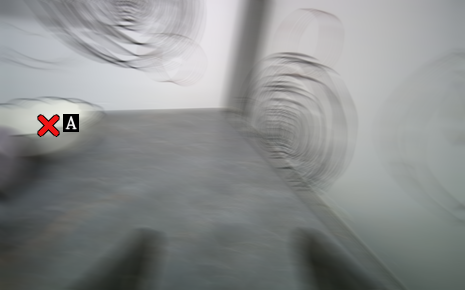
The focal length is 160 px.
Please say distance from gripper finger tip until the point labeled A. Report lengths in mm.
approx. 413 mm
